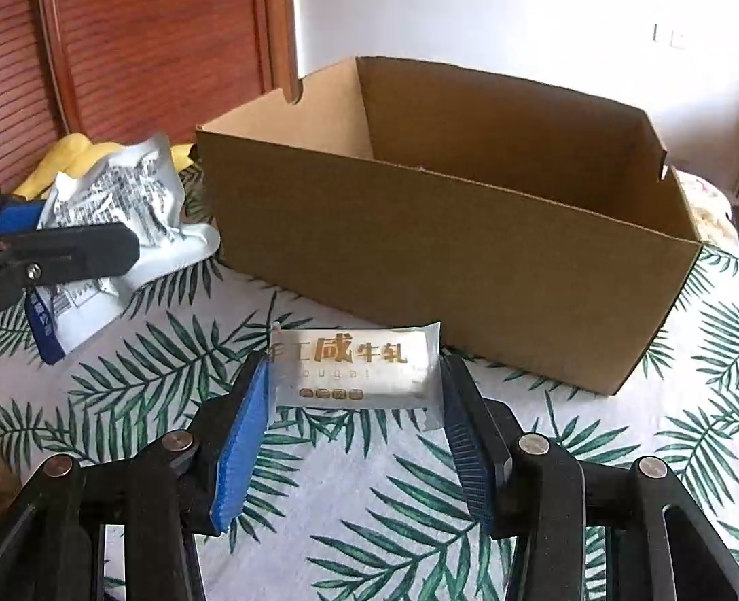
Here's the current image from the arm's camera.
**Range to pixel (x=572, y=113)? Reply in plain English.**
The distance from the camera to pixel (x=572, y=113) is 32.4 centimetres.

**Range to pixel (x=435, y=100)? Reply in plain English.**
The distance from the camera to pixel (x=435, y=100) is 37.9 centimetres.

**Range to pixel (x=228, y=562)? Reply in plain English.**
The distance from the camera to pixel (x=228, y=562) is 16.7 centimetres.

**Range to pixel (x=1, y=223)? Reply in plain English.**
The distance from the camera to pixel (x=1, y=223) is 11.0 centimetres.

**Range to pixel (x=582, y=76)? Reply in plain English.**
The distance from the camera to pixel (x=582, y=76) is 153.6 centimetres.

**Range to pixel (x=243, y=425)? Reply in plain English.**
The distance from the camera to pixel (x=243, y=425) is 8.8 centimetres.

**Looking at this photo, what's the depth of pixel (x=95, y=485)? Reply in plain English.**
The range from the camera to pixel (x=95, y=485) is 6.5 centimetres.

